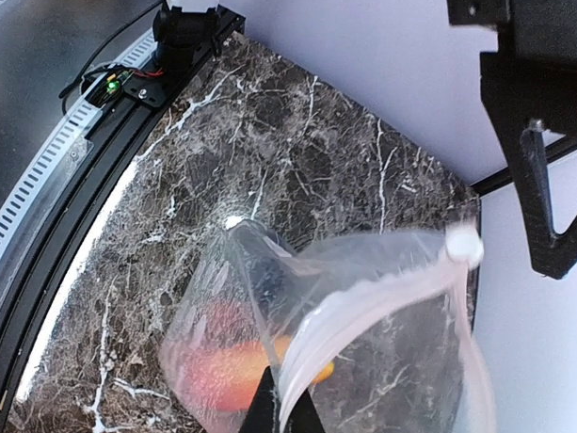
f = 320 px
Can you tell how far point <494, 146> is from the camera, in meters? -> 0.66 meters
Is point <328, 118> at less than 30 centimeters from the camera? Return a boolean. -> False
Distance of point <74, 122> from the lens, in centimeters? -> 38 centimeters
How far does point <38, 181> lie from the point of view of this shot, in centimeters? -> 33 centimeters
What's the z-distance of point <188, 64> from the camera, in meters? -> 0.46 meters
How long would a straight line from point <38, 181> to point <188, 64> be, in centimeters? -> 29 centimeters
